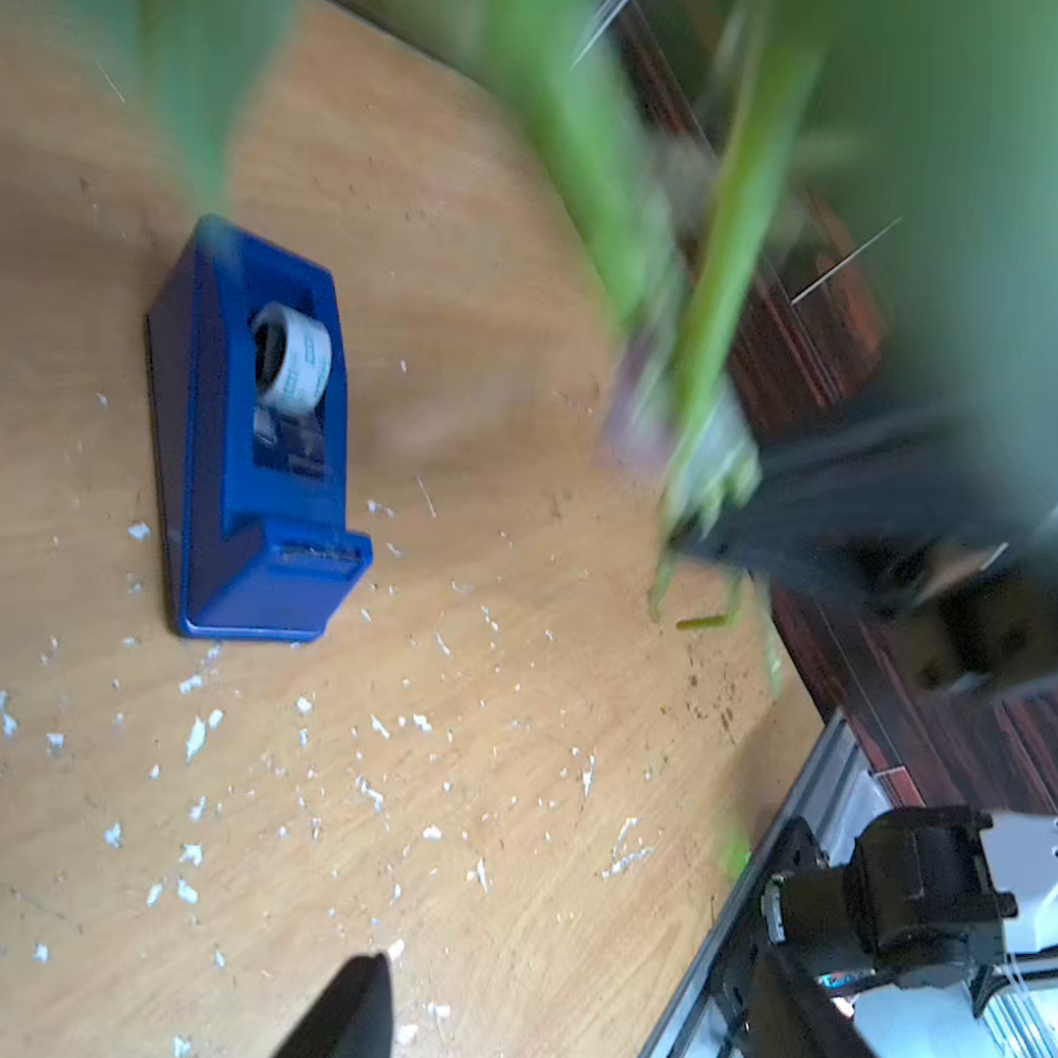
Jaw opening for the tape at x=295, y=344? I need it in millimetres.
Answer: 29 millimetres
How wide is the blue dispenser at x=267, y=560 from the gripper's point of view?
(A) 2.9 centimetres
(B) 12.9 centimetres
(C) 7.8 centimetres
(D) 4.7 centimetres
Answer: C
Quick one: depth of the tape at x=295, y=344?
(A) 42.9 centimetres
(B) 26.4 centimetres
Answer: B
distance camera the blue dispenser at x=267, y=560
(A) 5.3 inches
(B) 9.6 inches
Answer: B
